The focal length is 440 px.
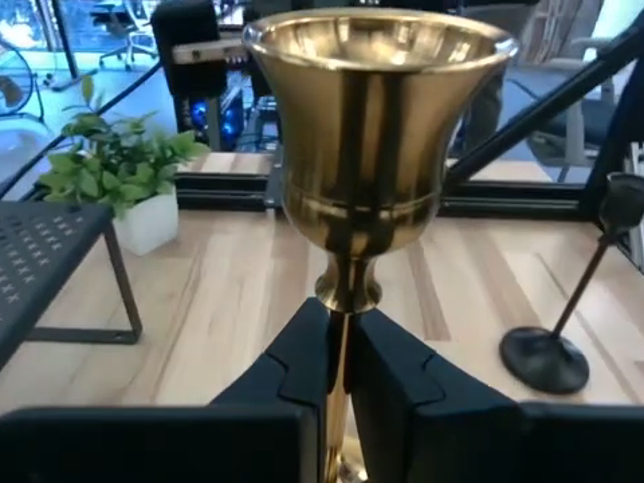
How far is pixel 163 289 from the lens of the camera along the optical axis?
1.471 feet

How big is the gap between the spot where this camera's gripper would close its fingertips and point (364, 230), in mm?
39

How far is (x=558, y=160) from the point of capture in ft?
5.996

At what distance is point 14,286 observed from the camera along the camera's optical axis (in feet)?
0.769

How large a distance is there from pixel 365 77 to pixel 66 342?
0.416m

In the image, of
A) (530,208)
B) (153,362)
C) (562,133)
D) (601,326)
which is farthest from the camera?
(562,133)

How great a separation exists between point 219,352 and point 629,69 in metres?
0.538

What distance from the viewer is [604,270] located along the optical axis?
0.500 metres

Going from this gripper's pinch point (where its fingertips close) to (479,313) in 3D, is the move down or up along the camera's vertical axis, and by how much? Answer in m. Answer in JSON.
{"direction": "down", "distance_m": 0.050}

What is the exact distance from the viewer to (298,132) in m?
0.073

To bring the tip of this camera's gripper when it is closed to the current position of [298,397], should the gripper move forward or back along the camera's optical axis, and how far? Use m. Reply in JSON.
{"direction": "back", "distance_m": 0.050}

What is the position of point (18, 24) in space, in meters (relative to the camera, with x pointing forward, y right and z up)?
(3.598, -2.631, 1.876)

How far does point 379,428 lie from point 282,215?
51.4 centimetres

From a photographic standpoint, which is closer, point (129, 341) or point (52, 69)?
point (129, 341)

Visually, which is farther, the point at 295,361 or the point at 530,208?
the point at 530,208

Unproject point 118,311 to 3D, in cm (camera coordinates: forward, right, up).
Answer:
(41.6, -20.1, -6.9)

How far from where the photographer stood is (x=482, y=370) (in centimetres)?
37.4

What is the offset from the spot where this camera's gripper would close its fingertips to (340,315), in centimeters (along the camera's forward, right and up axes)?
(-1.7, 0.0, 0.4)

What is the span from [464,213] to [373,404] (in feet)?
1.781

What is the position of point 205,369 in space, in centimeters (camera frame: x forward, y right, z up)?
(36.4, -9.9, -10.9)

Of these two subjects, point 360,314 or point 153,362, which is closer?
point 360,314

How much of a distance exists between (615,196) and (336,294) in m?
0.272

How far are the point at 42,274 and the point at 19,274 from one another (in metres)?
0.013

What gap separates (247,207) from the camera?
1.911 ft

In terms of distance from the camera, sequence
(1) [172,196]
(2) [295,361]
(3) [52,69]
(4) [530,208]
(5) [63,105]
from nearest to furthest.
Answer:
1. (2) [295,361]
2. (1) [172,196]
3. (4) [530,208]
4. (5) [63,105]
5. (3) [52,69]

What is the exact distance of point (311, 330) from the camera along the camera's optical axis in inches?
3.32

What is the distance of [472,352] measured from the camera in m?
0.391
